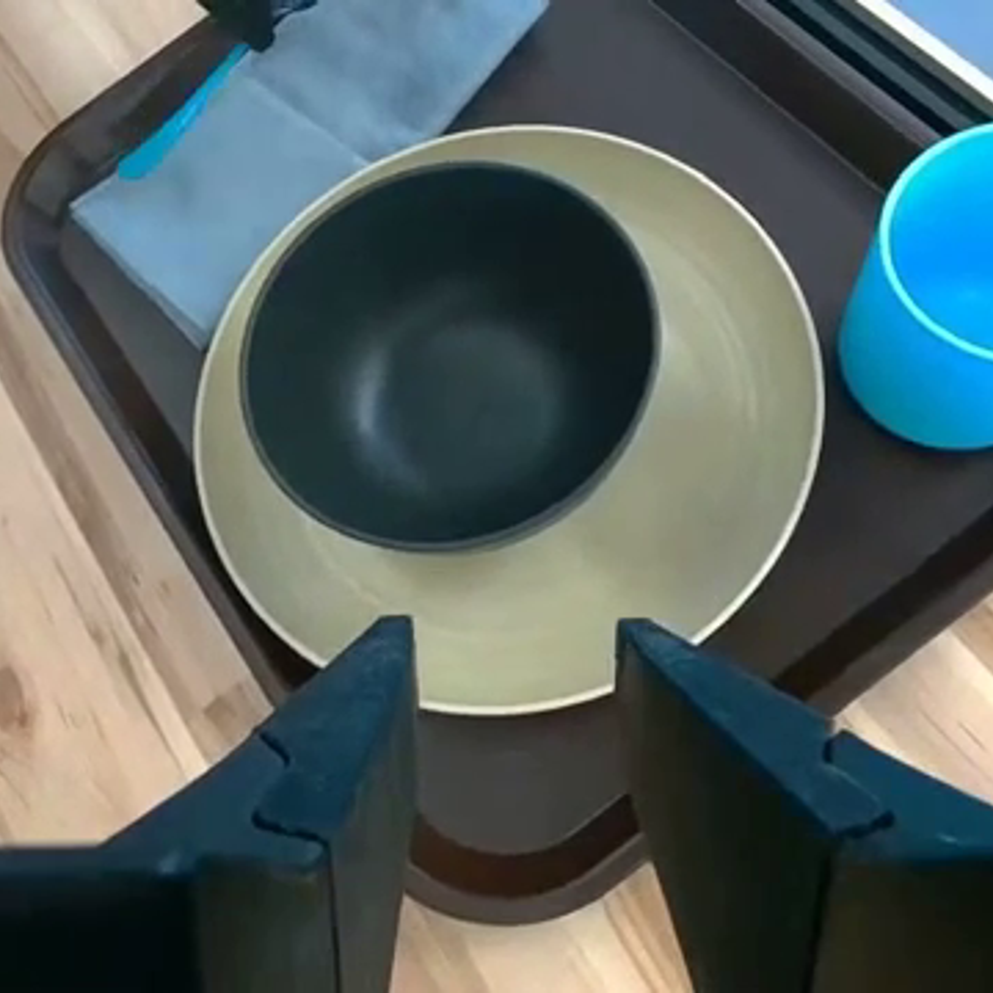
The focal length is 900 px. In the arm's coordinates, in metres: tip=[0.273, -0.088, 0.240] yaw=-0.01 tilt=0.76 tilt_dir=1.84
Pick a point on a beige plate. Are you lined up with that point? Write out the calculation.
Beige plate: pixel (663, 550)
Going straight down, the gripper lands at: (644, 780)
Error right in the image ~ 0.014 m
Error up in the image ~ 0.085 m
Image right, in the arm's axes = (cos(yaw), sin(yaw)) = (cos(-0.01), sin(-0.01)) = (1.000, -0.010)
Image up, in the arm's axes = (-sin(yaw), cos(yaw)) = (0.010, 1.000)
Move = error right * image right + error up * image up = 0.014 * (1.000, -0.010) + 0.085 * (0.010, 1.000) = (0.015, 0.085) m
New position = tip + move = (0.273, -0.088) + (0.015, 0.085) = (0.288, -0.003) m
Length of the move = sqrt(0.015**2 + 0.085**2) = 0.086 m
Lined up (within 0.02 m)? 0.086 >= 0.02, so no
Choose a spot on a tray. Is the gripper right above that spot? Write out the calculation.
Tray: pixel (699, 78)
Going straight down, the gripper lands at: (644, 780)
Error right in the image ~ 0.050 m
Error up in the image ~ 0.315 m
Image right, in the arm's axes = (cos(yaw), sin(yaw)) = (cos(-0.01), sin(-0.01)) = (1.000, -0.010)
Image up, in the arm's axes = (-sin(yaw), cos(yaw)) = (0.010, 1.000)
Move = error right * image right + error up * image up = 0.050 * (1.000, -0.010) + 0.315 * (0.010, 1.000) = (0.053, 0.315) m
New position = tip + move = (0.273, -0.088) + (0.053, 0.315) = (0.326, 0.227) m
Length of the move = sqrt(0.053**2 + 0.315**2) = 0.319 m
Lined up (within 0.02 m)? 0.319 >= 0.02, so no
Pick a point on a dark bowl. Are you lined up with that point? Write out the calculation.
Dark bowl: pixel (456, 332)
Going straight down, the gripper lands at: (644, 780)
Error right in the image ~ -0.062 m
Error up in the image ~ 0.176 m
Image right, in the arm's axes = (cos(yaw), sin(yaw)) = (cos(-0.01), sin(-0.01)) = (1.000, -0.010)
Image up, in the arm's axes = (-sin(yaw), cos(yaw)) = (0.010, 1.000)
Move = error right * image right + error up * image up = -0.062 * (1.000, -0.010) + 0.176 * (0.010, 1.000) = (-0.060, 0.177) m
New position = tip + move = (0.273, -0.088) + (-0.060, 0.177) = (0.213, 0.089) m
Length of the move = sqrt((-0.060)**2 + 0.177**2) = 0.187 m
Lined up (within 0.02 m)? 0.187 >= 0.02, so no
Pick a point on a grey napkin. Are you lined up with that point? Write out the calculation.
Grey napkin: pixel (376, 67)
Going straight down, the gripper lands at: (644, 780)
Error right in the image ~ -0.105 m
Error up in the image ~ 0.344 m
Image right, in the arm's axes = (cos(yaw), sin(yaw)) = (cos(-0.01), sin(-0.01)) = (1.000, -0.010)
Image up, in the arm's axes = (-sin(yaw), cos(yaw)) = (0.010, 1.000)
Move = error right * image right + error up * image up = -0.105 * (1.000, -0.010) + 0.344 * (0.010, 1.000) = (-0.102, 0.345) m
New position = tip + move = (0.273, -0.088) + (-0.102, 0.345) = (0.171, 0.257) m
Length of the move = sqrt((-0.102)**2 + 0.345**2) = 0.360 m
Lined up (within 0.02 m)? 0.360 >= 0.02, so no
